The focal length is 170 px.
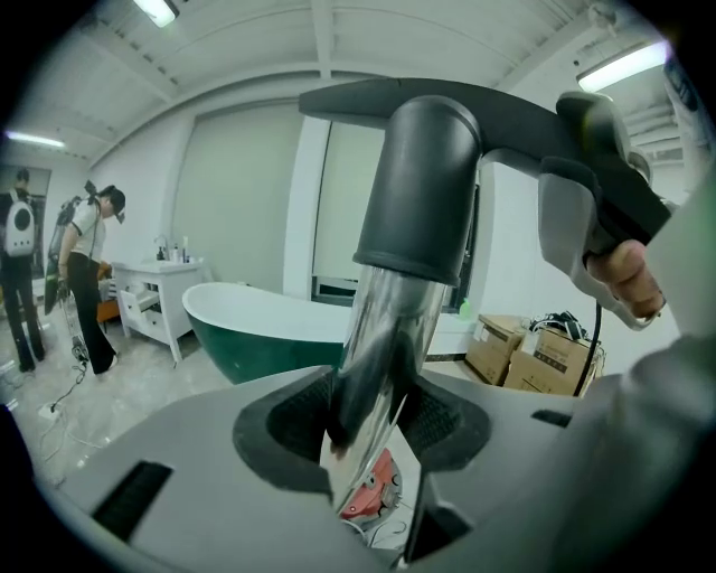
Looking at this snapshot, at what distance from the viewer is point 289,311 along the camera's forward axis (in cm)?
120.0

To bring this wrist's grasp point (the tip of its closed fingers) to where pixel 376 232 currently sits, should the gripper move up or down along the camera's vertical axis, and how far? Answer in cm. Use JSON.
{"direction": "up", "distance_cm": 7.6}

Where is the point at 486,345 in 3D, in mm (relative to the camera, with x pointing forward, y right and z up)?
(1235, 1098, -537)

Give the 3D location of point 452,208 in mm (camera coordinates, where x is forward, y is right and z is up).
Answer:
(62, 38, 31)

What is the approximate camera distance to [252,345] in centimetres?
67.1

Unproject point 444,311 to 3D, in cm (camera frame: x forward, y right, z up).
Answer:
(167.9, 89.4, -29.4)

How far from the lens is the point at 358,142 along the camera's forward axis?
130.7cm

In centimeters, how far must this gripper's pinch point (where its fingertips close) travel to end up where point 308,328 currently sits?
115.9

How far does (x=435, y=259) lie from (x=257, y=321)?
133.0cm

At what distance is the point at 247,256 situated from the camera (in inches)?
55.33

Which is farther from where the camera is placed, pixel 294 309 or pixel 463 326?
pixel 463 326

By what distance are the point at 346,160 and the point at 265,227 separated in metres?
0.955

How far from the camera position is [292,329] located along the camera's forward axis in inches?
45.01

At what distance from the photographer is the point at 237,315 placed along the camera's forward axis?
1.036 metres

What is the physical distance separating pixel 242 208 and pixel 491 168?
250.7 cm

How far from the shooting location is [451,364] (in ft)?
4.876

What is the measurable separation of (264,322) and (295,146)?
1.584 m

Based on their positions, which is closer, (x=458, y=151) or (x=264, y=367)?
(x=458, y=151)

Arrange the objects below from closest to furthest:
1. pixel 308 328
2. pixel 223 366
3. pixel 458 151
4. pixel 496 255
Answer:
pixel 458 151 → pixel 223 366 → pixel 308 328 → pixel 496 255

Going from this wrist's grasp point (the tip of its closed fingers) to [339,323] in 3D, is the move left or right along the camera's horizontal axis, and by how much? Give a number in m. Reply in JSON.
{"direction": "left", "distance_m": 0.165}

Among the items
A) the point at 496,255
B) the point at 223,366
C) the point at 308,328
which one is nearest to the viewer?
the point at 223,366

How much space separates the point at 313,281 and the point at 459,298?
1.599 meters

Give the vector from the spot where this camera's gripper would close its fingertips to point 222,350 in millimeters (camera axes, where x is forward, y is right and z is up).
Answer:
(537, -674, -268)

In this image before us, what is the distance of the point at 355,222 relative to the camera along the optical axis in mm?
1445

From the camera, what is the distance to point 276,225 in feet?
4.548

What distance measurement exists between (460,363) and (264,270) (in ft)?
7.018

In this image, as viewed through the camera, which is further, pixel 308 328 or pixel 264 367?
pixel 308 328
